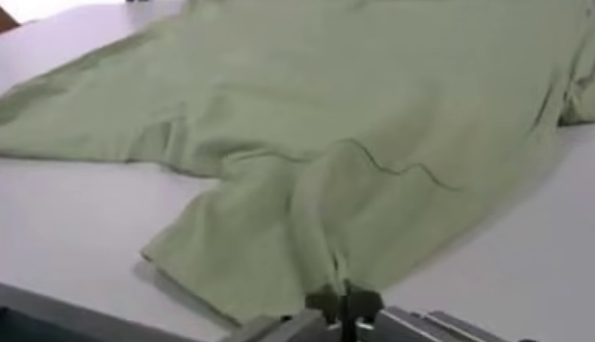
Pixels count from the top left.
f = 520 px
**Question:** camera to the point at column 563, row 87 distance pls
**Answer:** 35.9 centimeters

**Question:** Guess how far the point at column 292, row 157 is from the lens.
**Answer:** 33.4 centimeters

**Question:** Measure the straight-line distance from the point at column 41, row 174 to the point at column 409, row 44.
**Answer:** 34.1 centimeters

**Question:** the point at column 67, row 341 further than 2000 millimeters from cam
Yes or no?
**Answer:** no

